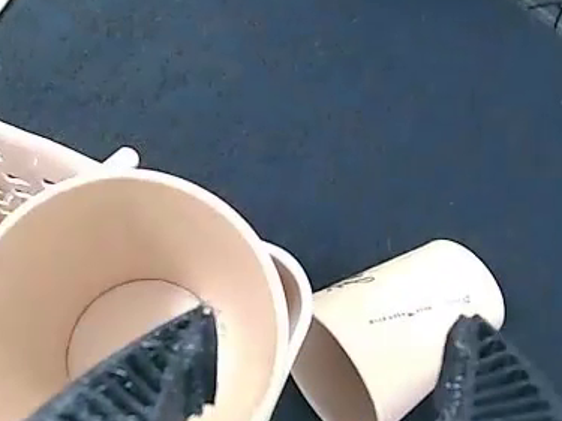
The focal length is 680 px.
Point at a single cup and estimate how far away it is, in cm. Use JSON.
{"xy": [385, 337], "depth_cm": 27.7}
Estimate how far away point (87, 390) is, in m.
0.103
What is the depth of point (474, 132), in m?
0.384
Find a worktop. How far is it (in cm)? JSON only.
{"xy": [417, 92], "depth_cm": 38.4}
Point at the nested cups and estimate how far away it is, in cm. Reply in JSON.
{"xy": [42, 270], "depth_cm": 18.8}
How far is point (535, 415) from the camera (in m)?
0.100
